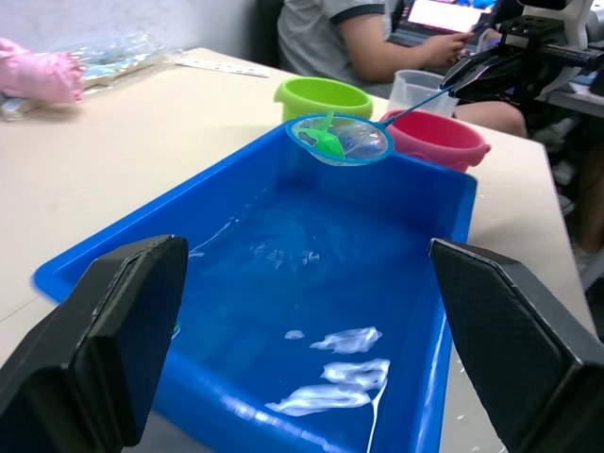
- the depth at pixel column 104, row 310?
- ~6.1 cm
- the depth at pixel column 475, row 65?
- ~32.0 cm
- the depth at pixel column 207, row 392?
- ~14.0 cm
